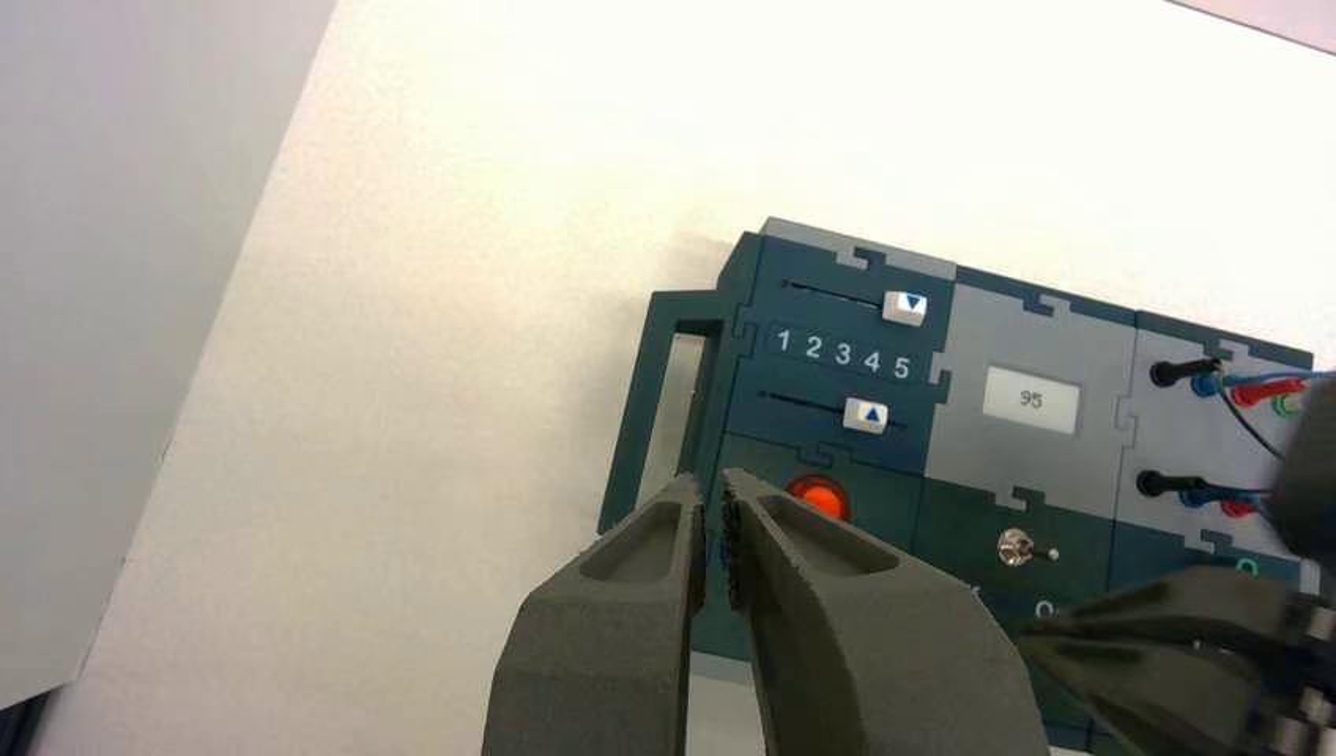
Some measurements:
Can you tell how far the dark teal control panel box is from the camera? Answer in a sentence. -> It's 334 millimetres away.
